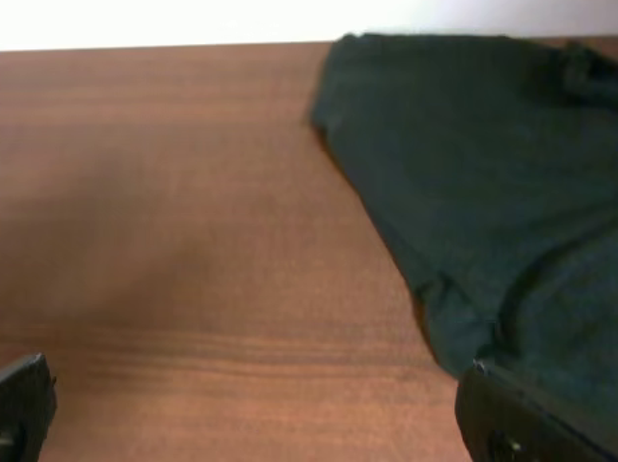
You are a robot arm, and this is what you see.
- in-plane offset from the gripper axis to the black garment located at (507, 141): Right by 24.0 centimetres, down by 3.3 centimetres.
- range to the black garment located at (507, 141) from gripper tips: 41.6 centimetres.
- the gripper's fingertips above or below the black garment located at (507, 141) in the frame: Below.
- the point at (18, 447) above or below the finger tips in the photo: Below.
